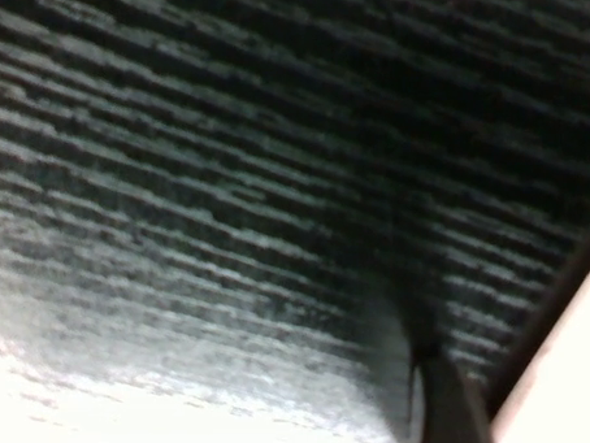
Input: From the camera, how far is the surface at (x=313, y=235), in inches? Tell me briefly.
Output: About 4.6 inches.
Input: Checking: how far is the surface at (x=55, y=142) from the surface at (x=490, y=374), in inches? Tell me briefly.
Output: Looks like 2.9 inches.
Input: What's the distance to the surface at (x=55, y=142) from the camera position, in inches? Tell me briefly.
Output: Maybe 4.4 inches.
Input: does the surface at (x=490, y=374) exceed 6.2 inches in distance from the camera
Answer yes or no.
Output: No.
